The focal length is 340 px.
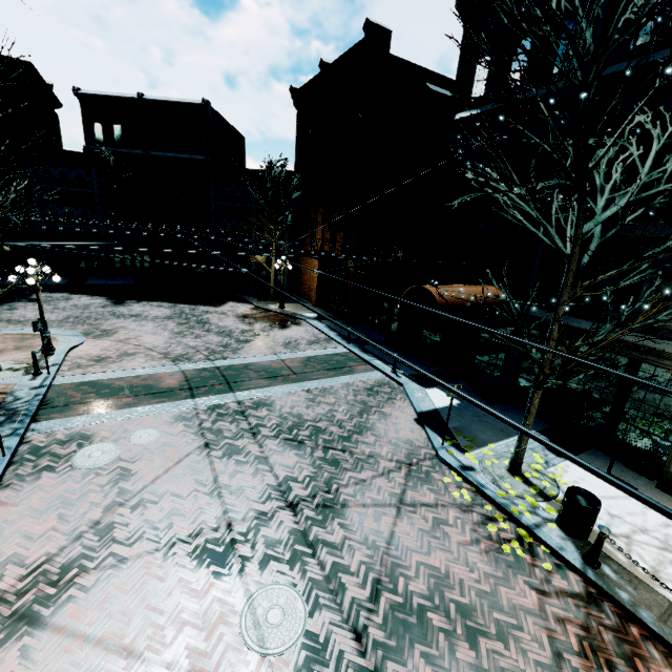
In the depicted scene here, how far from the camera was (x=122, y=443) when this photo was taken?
8.86 meters

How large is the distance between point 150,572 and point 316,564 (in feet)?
9.32

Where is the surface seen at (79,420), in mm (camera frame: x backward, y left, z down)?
(-9641, 7366, 2425)

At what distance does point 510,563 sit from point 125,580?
6944mm

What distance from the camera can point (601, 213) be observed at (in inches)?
268

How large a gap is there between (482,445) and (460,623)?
5257 mm

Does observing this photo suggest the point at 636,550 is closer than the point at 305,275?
Yes

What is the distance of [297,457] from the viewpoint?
8.93 metres

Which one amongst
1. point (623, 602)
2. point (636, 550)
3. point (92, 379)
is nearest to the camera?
point (623, 602)

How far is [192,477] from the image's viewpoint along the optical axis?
7.93 meters

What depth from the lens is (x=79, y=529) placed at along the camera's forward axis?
21.0 ft

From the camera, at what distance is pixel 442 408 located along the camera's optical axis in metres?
11.8

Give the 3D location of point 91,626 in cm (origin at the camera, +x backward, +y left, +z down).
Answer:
(-493, 358, 426)

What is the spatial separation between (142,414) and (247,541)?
5832mm

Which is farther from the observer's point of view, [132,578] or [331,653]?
[132,578]

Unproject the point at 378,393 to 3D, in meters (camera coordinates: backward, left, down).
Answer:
(-12.91, -1.63, 2.20)

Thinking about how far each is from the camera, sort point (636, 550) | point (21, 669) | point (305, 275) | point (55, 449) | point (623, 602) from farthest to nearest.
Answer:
point (305, 275), point (55, 449), point (636, 550), point (623, 602), point (21, 669)

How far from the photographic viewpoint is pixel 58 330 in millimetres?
16328

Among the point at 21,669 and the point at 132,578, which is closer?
the point at 21,669

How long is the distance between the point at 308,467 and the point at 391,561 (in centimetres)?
298

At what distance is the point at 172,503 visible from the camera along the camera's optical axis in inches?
282

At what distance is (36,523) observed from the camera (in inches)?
254

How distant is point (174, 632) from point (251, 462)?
3.81m
